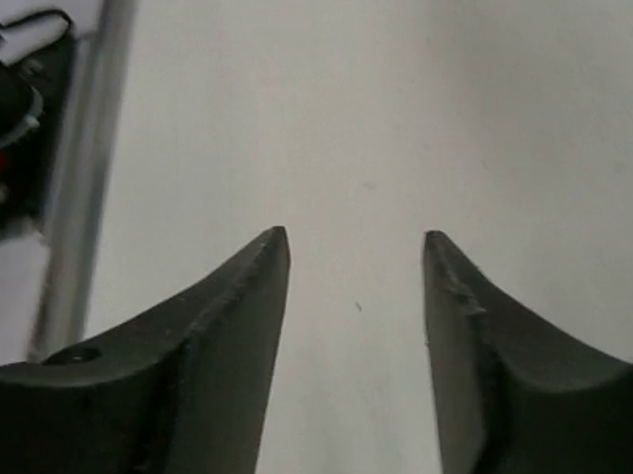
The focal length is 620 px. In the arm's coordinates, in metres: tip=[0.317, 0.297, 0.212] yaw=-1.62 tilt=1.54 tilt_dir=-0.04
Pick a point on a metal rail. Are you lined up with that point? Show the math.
Metal rail: pixel (89, 152)
Going straight down, the gripper lands at: (468, 447)
Gap right in the image ≈ -0.292 m
Gap up in the image ≈ 0.246 m
Image right, in the arm's axes = (cos(yaw), sin(yaw)) = (cos(-1.62), sin(-1.62)) = (-0.049, -0.999)
Image up, in the arm's axes = (-sin(yaw), cos(yaw)) = (0.999, -0.049)
Move = gap right × image right + gap up × image up = -0.292 × (-0.049, -0.999) + 0.246 × (0.999, -0.049) = (0.260, 0.280) m
Target = tip + move = (0.317, 0.297) + (0.260, 0.280) = (0.577, 0.577) m
Length of the move = √(0.260² + 0.280²) = 0.382 m
Lined up (within 0.02 m)? 0.382 ≥ 0.02, so no
